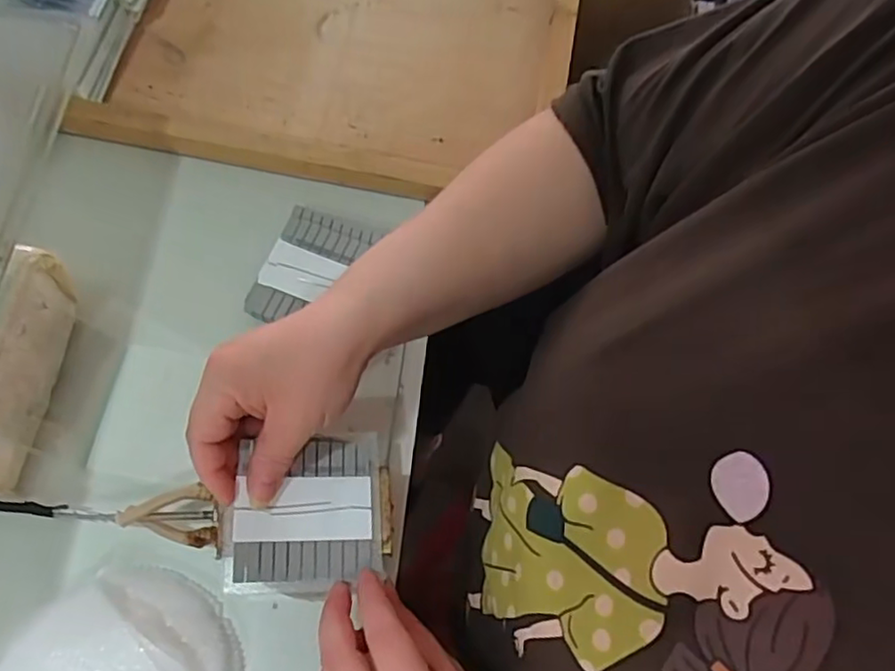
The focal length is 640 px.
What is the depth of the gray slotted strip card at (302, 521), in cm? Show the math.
Edge pixels: (223, 522), (384, 522)
Real size ≈ 9.2 cm
Apparent size = 384 - 223 = 161 px
Depth = focal length × real size / apparent size = 640 × 9.2 / 161 = 36.6 cm
